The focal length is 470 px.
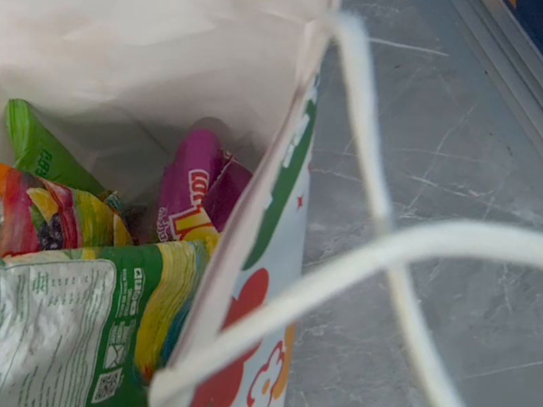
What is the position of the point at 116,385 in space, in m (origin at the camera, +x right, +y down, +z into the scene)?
(-0.054, 0.060, 0.156)

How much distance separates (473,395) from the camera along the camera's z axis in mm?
333

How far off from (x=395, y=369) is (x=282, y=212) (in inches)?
10.12

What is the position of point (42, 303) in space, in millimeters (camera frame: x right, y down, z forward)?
(-67, 28, 125)

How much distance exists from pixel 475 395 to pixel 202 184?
0.741ft

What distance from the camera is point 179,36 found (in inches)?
6.90

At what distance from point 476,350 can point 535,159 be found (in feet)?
0.43

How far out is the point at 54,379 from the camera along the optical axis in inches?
5.36

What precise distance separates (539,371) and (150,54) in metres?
0.29

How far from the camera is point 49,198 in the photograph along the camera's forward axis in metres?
0.17

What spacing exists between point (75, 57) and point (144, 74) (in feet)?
0.10

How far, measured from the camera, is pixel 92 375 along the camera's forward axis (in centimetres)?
14.7

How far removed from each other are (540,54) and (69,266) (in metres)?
0.44

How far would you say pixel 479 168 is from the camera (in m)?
0.37

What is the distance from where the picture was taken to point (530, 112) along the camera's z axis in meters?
0.42

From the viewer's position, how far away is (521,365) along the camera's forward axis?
1.115 feet

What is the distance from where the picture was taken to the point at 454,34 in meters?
0.42

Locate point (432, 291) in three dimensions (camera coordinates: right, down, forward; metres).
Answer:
(0.097, 0.053, 0.350)
